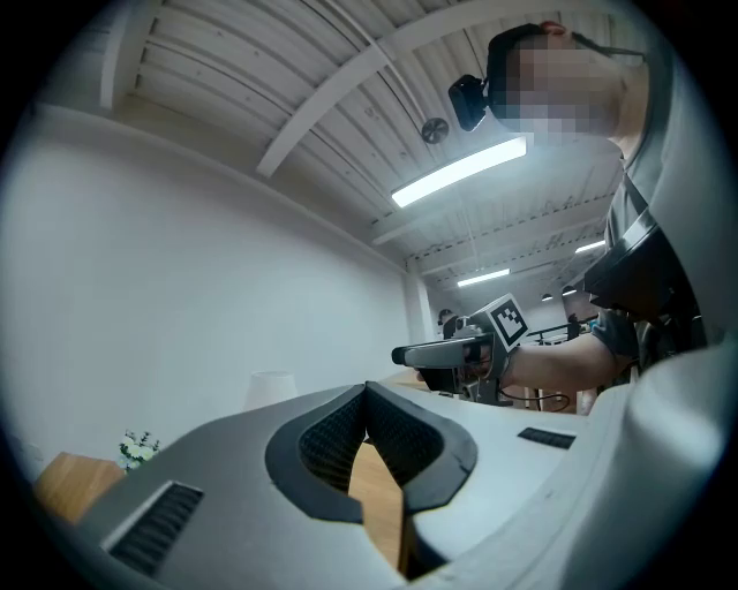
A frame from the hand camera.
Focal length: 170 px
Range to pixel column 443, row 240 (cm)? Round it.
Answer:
I'd estimate 254 centimetres.
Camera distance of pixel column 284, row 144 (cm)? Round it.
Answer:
It's roughly 88 centimetres from the lens.
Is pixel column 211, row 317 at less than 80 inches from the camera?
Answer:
Yes
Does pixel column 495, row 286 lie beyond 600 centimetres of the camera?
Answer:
No
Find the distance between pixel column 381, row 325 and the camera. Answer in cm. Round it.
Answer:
Depth: 201 centimetres.
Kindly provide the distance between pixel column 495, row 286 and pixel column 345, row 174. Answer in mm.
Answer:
Approximately 4108 millimetres.
